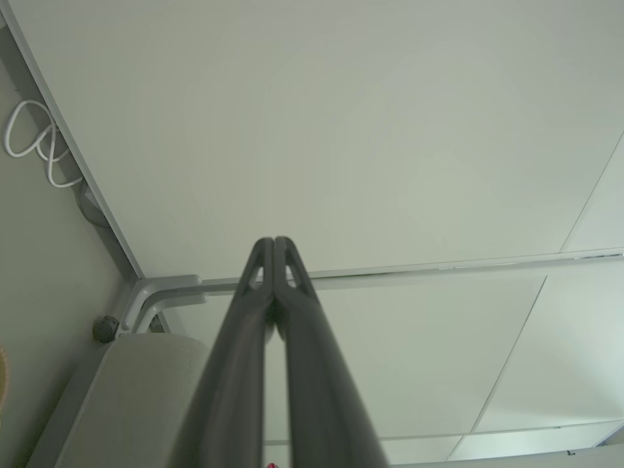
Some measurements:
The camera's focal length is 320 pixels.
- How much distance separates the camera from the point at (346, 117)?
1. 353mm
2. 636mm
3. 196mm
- 2
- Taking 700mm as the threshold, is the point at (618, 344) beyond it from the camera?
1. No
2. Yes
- 2
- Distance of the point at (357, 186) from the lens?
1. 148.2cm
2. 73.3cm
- 2
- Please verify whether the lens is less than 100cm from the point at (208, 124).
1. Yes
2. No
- 1
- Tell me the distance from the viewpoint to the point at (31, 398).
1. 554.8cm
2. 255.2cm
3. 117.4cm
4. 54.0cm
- 4
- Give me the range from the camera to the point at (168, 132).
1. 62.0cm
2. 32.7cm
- 1
